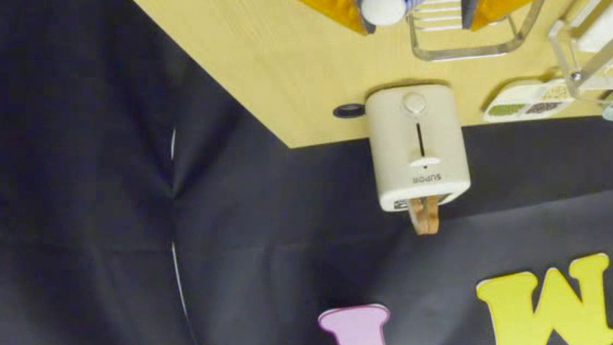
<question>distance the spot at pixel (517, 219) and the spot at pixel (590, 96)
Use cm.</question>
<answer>33.0cm</answer>
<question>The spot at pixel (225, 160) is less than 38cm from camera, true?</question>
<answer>no</answer>
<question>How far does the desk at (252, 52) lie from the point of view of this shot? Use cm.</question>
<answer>33.2cm</answer>
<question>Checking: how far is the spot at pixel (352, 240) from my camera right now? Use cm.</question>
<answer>73.0cm</answer>
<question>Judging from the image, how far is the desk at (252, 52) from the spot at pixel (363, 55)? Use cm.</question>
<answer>11.7cm</answer>
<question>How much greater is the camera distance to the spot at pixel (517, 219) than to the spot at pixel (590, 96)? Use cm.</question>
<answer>16.8cm</answer>
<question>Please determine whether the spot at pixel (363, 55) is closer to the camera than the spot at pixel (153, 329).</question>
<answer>yes</answer>
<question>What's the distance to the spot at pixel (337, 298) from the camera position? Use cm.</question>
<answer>71.9cm</answer>
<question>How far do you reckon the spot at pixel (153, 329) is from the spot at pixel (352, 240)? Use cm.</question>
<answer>51.3cm</answer>
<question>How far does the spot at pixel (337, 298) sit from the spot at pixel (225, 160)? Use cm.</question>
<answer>42.9cm</answer>
